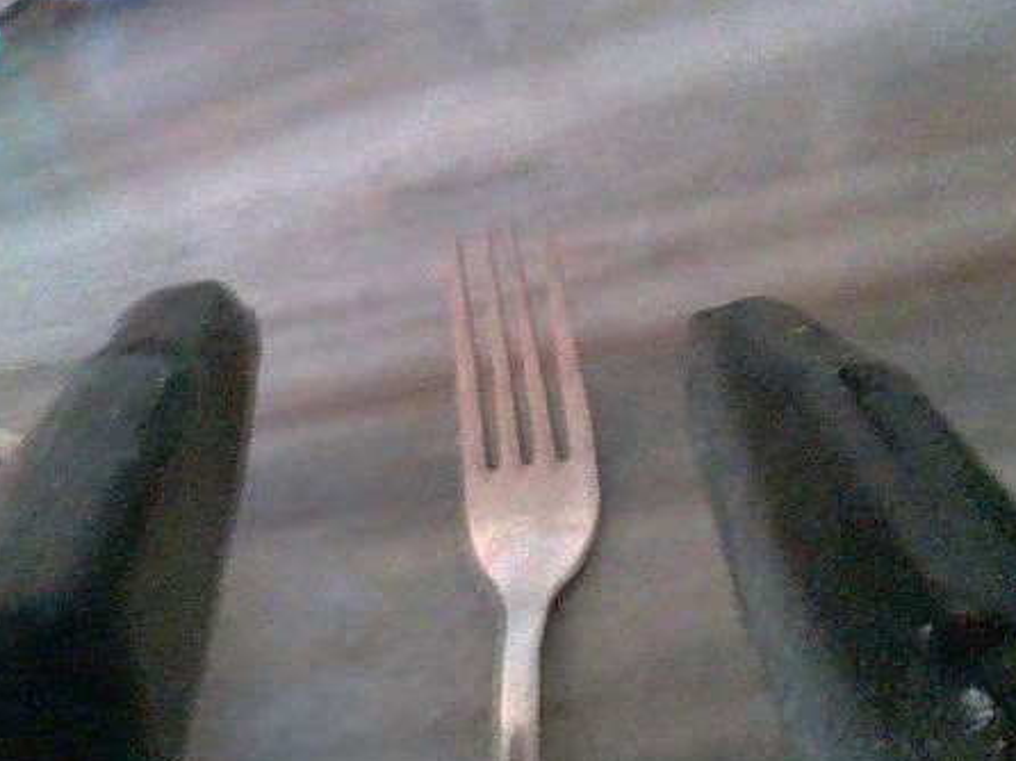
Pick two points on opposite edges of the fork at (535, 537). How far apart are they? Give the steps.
Real span ≈ 2.0 cm
Endpoints: (469, 542), (592, 533)
Apparent span = sqrt((592 - 469)^2 + (542 - 533)^2) = 123 px
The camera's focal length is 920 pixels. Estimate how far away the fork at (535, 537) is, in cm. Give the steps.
Distance from the camera = focal length * real span / apparent span = 920 * 2.0 / 123 = 15.0 cm
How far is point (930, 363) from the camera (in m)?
0.14
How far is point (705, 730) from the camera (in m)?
0.11
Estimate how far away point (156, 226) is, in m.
0.28
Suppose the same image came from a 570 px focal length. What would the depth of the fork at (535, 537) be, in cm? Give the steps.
Distance from the camera = focal length * real span / apparent span = 570 * 2.0 / 123 = 9.3 cm
